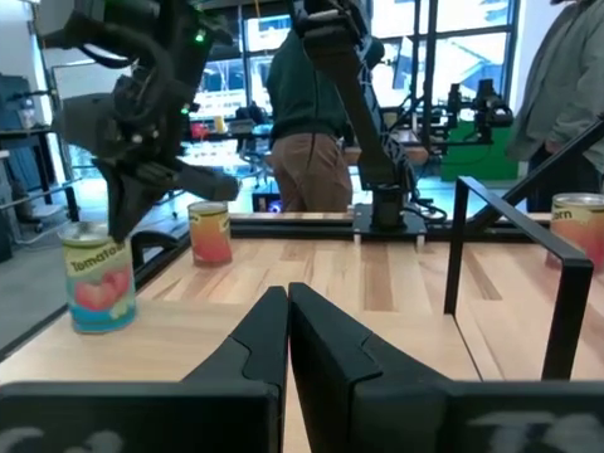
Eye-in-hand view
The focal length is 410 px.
With respect to the gripper, is the tomato can located on the left or on the right?
Left, no doubt.
Tell me the along-axis distance from the gripper's tips to the tomato can.
Something like 25.3 cm.
